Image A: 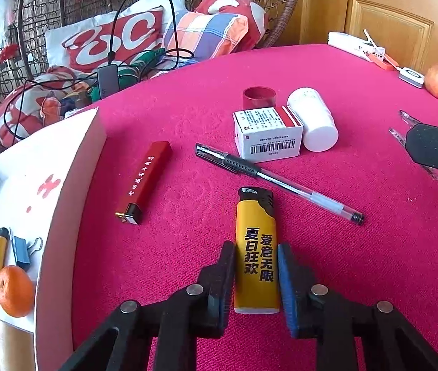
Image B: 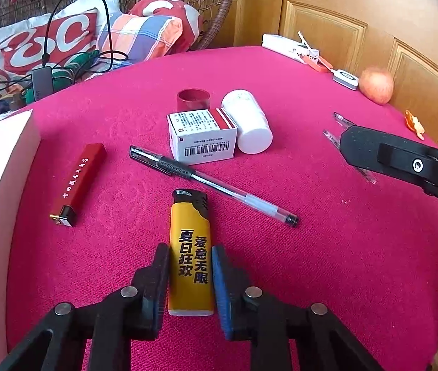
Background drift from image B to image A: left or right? right
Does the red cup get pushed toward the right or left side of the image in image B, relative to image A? left
